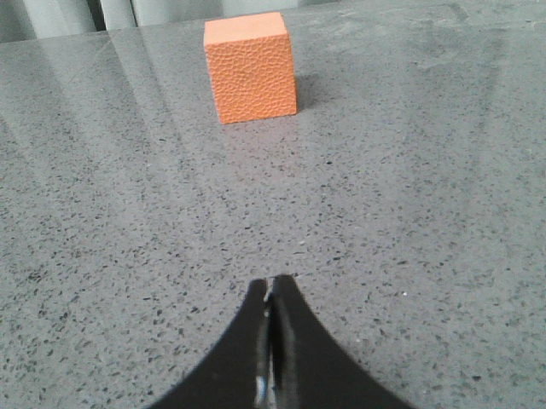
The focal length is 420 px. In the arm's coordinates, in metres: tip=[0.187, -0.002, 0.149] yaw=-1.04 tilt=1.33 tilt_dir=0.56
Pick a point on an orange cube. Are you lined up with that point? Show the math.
Orange cube: at (249, 65)
Going straight down, the gripper lands at: (297, 400)
Gap right in the picture ~ -0.018 m
Gap up in the picture ~ 0.215 m
Picture right, in the arm's axes = (cos(yaw), sin(yaw)) = (cos(-1.04), sin(-1.04)) = (0.506, -0.862)
Picture up, in the arm's axes = (-sin(yaw), cos(yaw)) = (0.862, 0.506)
Move = gap right * picture right + gap up * picture up = -0.018 * (0.506, -0.862) + 0.215 * (0.862, 0.506) = (0.176, 0.124) m
Target = tip + move = (0.187, -0.002) + (0.176, 0.124) = (0.363, 0.122) m
Distance to move = sqrt(0.176**2 + 0.124**2) = 0.215 m
Lined up (within 0.02 m)? 0.215 >= 0.02, so no
